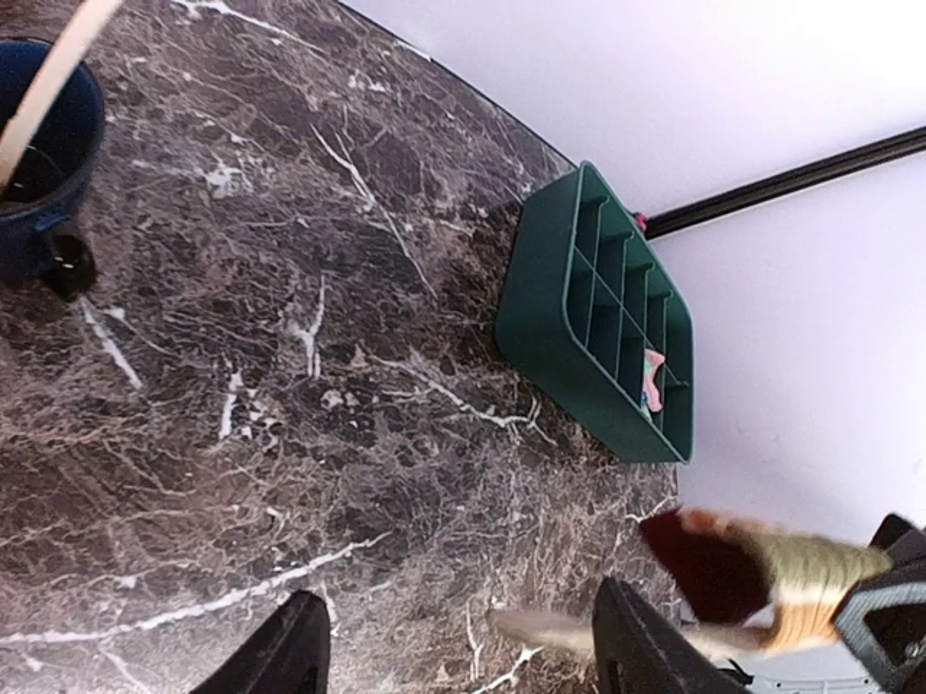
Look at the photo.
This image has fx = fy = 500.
- tool tip to the blue cup at <36, 159> along axis (centimeters): 15
- the blue cup at <36, 159> lateral side: left
